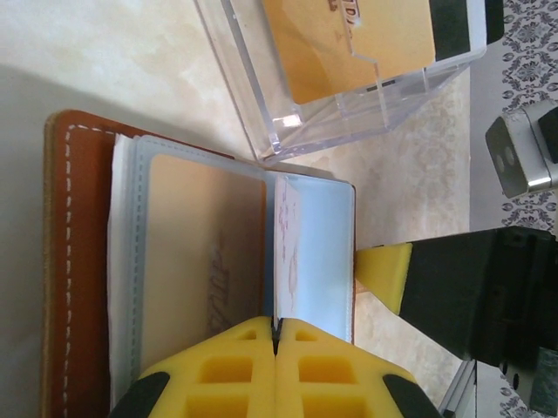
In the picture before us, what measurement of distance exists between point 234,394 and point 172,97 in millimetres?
82

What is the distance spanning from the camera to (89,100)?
0.274ft

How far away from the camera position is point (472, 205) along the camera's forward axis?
0.544 metres

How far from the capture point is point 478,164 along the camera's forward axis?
1.747 feet

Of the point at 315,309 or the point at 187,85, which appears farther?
the point at 315,309

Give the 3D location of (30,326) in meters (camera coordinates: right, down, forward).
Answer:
(-0.053, 0.025, 0.074)

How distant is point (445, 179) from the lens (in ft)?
1.258

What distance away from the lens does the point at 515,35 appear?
0.533m

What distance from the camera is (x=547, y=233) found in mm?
144

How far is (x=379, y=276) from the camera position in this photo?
0.569 feet

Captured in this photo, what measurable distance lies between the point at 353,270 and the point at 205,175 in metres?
0.121

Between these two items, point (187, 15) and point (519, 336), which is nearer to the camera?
point (187, 15)

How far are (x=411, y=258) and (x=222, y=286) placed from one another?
10.2 centimetres

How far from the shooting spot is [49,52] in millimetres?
76

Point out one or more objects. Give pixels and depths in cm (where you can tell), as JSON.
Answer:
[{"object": "clear case", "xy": [253, 78]}, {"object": "gold card", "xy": [345, 43], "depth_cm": 12.2}, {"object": "white card", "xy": [288, 252]}, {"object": "tan card", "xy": [205, 261], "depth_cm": 9.3}]

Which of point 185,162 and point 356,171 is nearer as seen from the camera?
point 185,162

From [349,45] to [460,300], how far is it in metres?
0.117

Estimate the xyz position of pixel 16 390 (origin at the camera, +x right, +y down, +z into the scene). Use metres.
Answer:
(-0.055, 0.038, 0.072)
